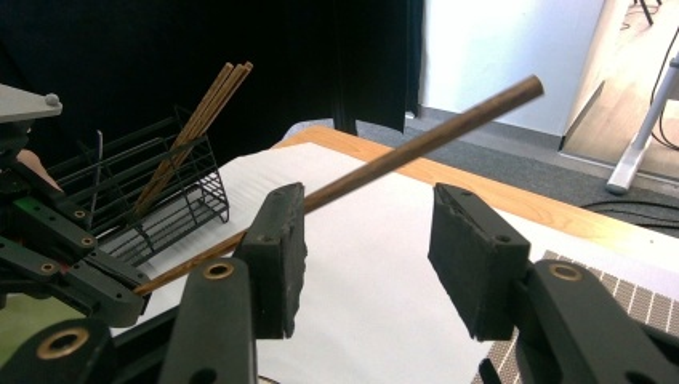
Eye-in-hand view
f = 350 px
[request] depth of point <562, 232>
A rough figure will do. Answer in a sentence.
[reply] Seen from the camera, point <562, 232> lies at a depth of 0.4 m.
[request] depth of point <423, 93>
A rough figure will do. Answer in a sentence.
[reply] Seen from the camera, point <423, 93> lies at a depth of 2.0 m.
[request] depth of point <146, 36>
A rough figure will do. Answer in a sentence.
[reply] Seen from the camera, point <146, 36> lies at a depth of 1.0 m.
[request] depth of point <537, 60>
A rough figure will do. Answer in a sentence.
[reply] Seen from the camera, point <537, 60> lies at a depth of 1.5 m.
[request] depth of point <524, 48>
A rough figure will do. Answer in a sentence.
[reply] Seen from the camera, point <524, 48> lies at a depth of 1.5 m.
